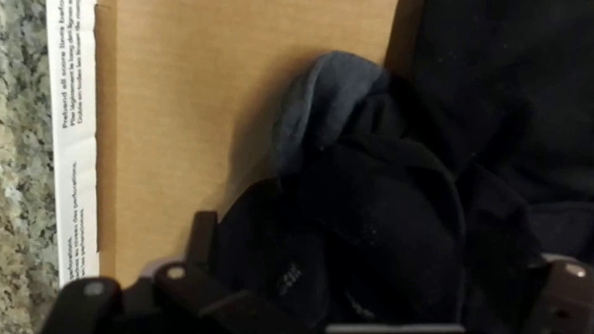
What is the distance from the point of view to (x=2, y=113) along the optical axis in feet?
0.886

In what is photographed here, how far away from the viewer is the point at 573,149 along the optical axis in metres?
0.227

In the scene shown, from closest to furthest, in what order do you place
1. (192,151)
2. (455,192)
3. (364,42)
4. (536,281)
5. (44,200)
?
(536,281)
(455,192)
(364,42)
(192,151)
(44,200)

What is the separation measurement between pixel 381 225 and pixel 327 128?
57mm

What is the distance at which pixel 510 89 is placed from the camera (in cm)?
22.8

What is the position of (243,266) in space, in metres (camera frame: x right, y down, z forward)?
(-0.031, 0.056, 0.255)

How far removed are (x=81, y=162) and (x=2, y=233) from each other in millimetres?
101

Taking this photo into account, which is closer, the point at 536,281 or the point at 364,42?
the point at 536,281

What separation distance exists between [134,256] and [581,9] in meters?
0.275

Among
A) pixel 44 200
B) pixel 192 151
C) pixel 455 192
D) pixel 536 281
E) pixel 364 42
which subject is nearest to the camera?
pixel 536 281

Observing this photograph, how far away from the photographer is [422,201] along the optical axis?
22.2 cm

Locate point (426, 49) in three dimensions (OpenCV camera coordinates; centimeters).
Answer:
(6.0, -5.5, 22.5)

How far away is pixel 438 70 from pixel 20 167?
0.254 meters

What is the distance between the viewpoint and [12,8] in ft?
0.822

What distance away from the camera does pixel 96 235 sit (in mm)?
289

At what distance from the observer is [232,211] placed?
261 mm

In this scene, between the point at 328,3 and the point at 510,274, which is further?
the point at 328,3

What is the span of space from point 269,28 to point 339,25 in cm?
3.6

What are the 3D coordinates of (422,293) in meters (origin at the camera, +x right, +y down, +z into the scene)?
(0.060, 0.061, 0.224)

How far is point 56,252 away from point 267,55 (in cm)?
19.6

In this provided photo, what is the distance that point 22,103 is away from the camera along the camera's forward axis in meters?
0.267

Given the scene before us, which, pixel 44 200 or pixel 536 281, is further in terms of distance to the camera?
pixel 44 200

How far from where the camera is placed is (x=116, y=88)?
257 millimetres
